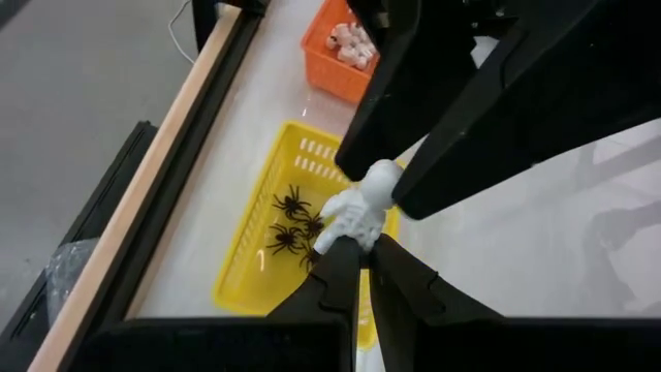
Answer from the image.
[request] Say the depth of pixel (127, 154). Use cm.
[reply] 62.4 cm
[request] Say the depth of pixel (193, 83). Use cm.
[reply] 32.9 cm
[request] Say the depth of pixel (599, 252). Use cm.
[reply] 37.2 cm
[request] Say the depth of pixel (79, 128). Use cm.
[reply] 113.0 cm
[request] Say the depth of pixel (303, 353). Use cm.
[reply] 3.6 cm
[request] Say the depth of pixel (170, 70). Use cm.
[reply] 129.5 cm
